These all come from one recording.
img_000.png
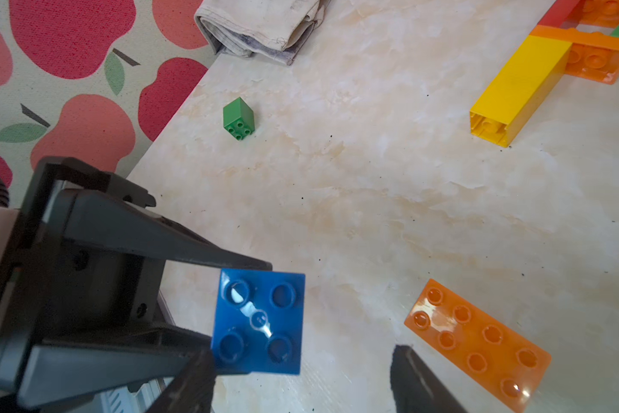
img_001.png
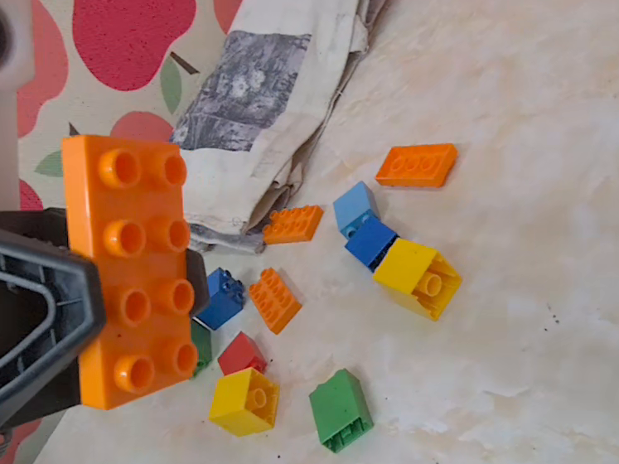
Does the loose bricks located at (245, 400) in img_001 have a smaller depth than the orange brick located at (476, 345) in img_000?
no

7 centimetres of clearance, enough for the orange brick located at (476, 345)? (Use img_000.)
yes

